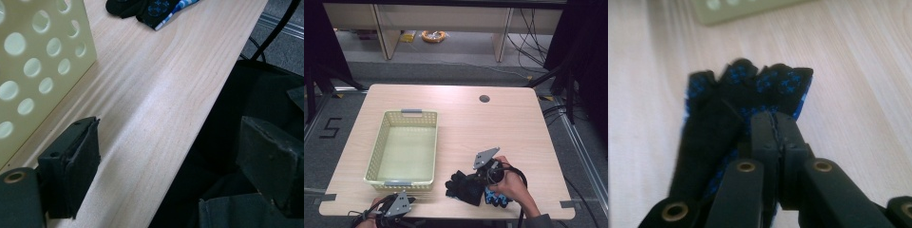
Q: Let me check the distance from the spot at pixel (843, 180) to the glove fabric at pixel (758, 86). Roughly is fine.
A: Close to 97 millimeters.
Q: If I'm looking through this camera, how far away is the glove fabric at pixel (758, 86)? Roughly is fine.
A: The glove fabric at pixel (758, 86) sits about 150 millimeters away.
Q: depth of the spot at pixel (827, 34)
Roughly is fine.
A: Roughly 184 millimeters from the viewpoint.
